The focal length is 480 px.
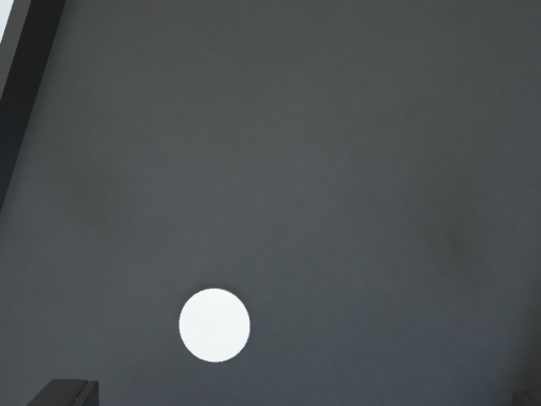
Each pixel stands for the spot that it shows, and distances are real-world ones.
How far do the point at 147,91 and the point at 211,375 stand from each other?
9.2 cm

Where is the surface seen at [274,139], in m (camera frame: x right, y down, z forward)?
(0.001, -0.020, 0.149)

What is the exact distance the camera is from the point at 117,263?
153 mm

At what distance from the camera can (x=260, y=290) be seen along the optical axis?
14.7 cm

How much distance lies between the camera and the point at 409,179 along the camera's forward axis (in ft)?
0.469

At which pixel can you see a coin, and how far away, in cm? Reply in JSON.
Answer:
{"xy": [215, 325], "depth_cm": 14.6}

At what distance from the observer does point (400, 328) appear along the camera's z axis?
0.141 meters

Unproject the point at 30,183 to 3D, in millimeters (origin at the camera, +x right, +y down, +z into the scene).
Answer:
(-79, -6, 159)

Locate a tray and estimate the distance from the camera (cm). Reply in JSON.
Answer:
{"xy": [273, 199], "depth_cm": 14.8}

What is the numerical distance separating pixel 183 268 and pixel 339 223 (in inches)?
1.98

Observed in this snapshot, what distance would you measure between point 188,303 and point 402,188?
0.073 m

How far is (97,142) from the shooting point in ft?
0.513

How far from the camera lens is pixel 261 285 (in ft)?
0.482

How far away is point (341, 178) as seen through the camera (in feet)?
0.478

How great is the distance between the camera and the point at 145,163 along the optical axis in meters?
0.154

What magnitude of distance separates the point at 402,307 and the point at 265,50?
8.9 cm
